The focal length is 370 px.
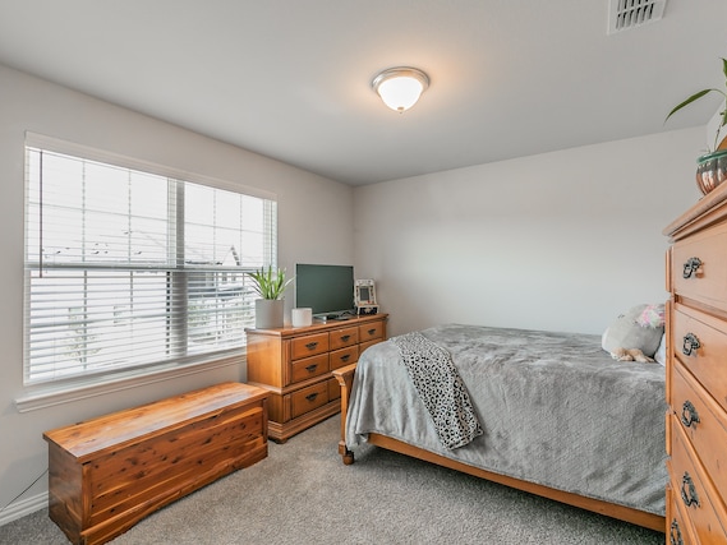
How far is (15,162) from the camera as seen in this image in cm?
204

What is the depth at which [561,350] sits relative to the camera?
252cm

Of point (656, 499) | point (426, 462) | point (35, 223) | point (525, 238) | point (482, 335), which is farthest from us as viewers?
point (525, 238)

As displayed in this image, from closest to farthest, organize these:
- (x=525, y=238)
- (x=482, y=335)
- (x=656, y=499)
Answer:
(x=656, y=499) < (x=482, y=335) < (x=525, y=238)

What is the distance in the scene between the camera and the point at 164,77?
84.3 inches

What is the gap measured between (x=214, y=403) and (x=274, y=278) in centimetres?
136

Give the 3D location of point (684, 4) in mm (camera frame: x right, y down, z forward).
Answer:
(1392, -1167, 1626)

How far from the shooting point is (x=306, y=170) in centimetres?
406

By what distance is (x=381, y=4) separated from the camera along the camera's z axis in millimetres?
1609

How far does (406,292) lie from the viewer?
14.5 feet

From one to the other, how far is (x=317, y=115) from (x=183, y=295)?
5.70ft

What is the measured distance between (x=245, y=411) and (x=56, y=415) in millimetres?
1087

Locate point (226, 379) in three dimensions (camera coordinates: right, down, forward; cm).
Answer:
(-119, 93, 316)

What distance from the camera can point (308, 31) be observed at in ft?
5.82

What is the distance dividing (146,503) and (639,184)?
428cm

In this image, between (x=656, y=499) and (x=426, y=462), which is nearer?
(x=656, y=499)

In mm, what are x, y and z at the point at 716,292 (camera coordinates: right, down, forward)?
(705, 41, 750)

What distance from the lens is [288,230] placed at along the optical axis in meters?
3.83

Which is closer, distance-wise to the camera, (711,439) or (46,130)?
(711,439)

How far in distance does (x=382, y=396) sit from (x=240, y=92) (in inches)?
85.7

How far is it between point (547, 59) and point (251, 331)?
2.86 metres

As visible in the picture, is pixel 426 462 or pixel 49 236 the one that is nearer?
pixel 49 236

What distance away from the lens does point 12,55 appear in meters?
1.91
